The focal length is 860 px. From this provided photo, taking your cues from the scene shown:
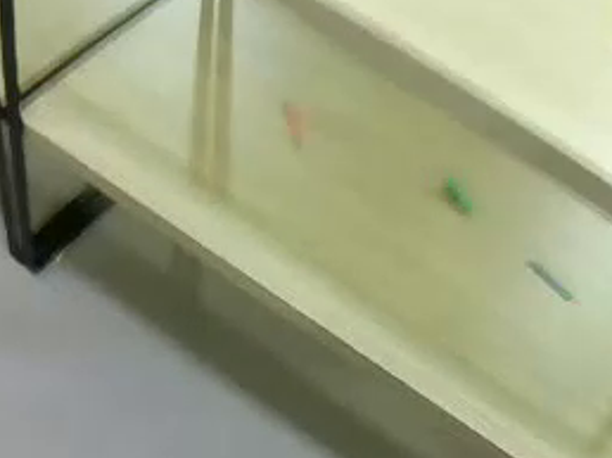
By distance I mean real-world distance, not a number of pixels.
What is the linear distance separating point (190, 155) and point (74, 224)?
187 millimetres

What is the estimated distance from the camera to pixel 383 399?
23.44 inches

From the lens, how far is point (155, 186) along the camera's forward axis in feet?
1.497

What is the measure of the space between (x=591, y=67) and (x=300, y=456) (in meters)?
0.350

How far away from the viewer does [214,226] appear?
1.477 feet

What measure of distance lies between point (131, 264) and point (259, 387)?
131 mm

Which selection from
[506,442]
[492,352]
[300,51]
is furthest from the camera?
[300,51]

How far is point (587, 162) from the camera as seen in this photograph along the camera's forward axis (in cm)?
27.6

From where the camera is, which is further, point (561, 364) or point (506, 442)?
point (561, 364)

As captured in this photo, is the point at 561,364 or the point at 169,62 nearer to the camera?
the point at 561,364

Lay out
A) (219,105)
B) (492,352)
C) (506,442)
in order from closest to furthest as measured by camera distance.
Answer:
(506,442), (492,352), (219,105)

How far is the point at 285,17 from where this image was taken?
55.8cm

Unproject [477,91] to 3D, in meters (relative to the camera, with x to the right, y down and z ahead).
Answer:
(0.058, -0.047, 0.283)

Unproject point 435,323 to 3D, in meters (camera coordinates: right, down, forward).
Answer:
(0.068, 0.050, 0.445)

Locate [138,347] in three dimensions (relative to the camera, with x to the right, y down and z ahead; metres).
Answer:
(-0.116, 0.081, 0.580)

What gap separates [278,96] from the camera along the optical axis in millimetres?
514

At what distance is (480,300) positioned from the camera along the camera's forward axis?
46.0 cm

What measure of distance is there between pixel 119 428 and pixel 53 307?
0.102 m

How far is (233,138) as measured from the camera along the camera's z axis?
1.599 ft

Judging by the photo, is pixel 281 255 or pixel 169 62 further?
pixel 169 62

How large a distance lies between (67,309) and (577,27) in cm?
40.6

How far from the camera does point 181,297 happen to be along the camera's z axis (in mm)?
608

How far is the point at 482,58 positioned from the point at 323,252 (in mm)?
187
